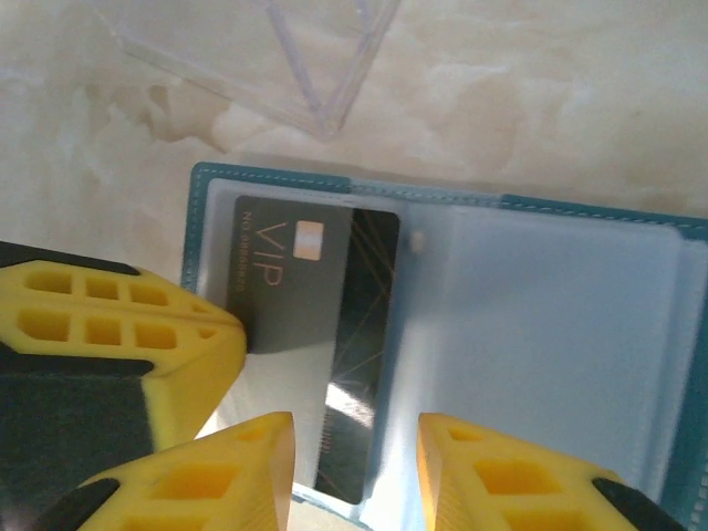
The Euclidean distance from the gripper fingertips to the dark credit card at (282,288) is 5.2 cm.
